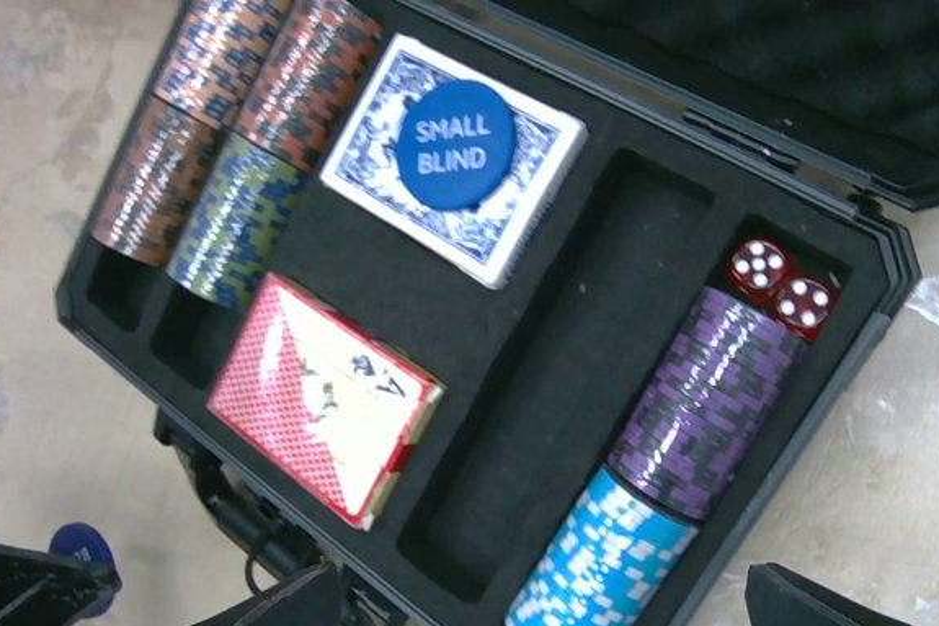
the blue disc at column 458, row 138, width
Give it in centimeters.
4.8
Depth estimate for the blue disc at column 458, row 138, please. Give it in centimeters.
25.9
